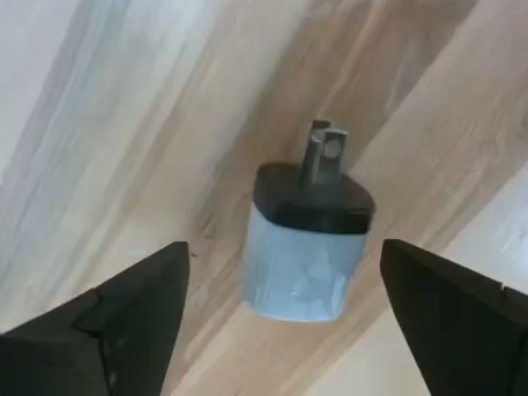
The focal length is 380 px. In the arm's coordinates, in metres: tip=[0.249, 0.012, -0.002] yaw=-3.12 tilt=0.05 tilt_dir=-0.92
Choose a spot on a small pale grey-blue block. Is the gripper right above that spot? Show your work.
Small pale grey-blue block: at (306, 252)
Going straight down, the gripper lands at: (291, 256)
Offset right in the picture ≈ 0.003 m
Offset up in the picture ≈ 0.008 m
Picture right, in the arm's axes = (cos(yaw), sin(yaw)) = (cos(-3.12), sin(-3.12)) = (-1.000, -0.022)
Picture up, in the arm's axes = (-sin(yaw), cos(yaw)) = (0.022, -1.000)
Move = offset right × picture right + offset up × picture up = 0.003 × (-1.000, -0.022) + 0.008 × (0.022, -1.000) = (-0.003, -0.008) m
New position = tip + move = (0.249, 0.012) + (-0.003, -0.008) = (0.246, 0.004) m
Length of the move = √((-0.003)² + (-0.008)²) = 0.009 m
Lined up (within 0.02 m)? 0.009 < 0.02, so yes
